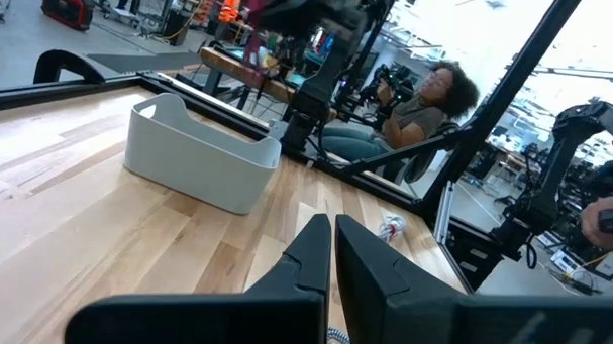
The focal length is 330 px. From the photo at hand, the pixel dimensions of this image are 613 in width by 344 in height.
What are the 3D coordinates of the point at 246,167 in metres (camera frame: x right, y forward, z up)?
(-0.078, 0.429, 0.005)

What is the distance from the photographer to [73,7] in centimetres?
359.2

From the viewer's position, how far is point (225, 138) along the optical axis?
0.549 metres

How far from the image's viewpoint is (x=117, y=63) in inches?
128.74

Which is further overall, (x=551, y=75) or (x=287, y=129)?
(x=551, y=75)

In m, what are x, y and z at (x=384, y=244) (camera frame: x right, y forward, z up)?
(0.020, 0.082, -0.018)

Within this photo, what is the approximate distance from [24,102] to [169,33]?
16.453 ft

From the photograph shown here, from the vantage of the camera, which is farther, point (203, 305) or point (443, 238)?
point (443, 238)

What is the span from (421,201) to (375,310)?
30.82 inches

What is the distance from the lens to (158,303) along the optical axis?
0.115ft

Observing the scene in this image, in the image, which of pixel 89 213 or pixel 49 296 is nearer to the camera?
pixel 49 296

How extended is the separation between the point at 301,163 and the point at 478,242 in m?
0.485

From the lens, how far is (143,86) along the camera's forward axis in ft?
2.393

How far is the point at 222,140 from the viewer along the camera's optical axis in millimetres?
550

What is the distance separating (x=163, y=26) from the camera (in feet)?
15.683

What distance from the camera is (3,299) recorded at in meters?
0.233

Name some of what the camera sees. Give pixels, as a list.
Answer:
- person (428, 96)

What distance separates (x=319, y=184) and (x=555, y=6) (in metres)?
0.600
